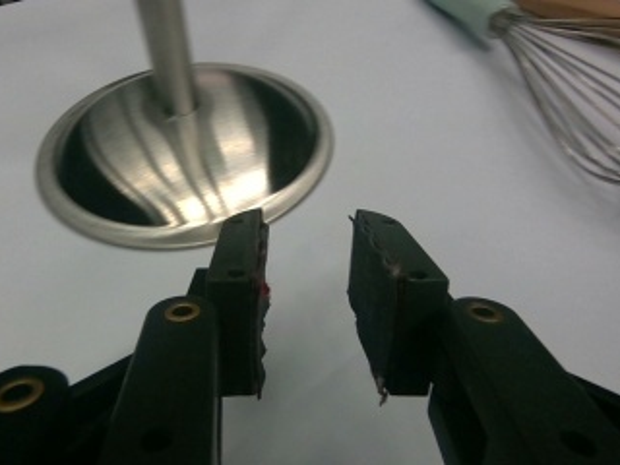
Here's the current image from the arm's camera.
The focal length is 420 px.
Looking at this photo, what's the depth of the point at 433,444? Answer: 12.6 cm.
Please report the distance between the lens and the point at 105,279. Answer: 15.6 cm.
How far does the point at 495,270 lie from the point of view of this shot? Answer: 16.9 cm.
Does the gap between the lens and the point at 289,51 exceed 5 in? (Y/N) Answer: Y.
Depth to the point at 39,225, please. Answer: 17.2 cm.
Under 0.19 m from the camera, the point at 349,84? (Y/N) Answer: N.
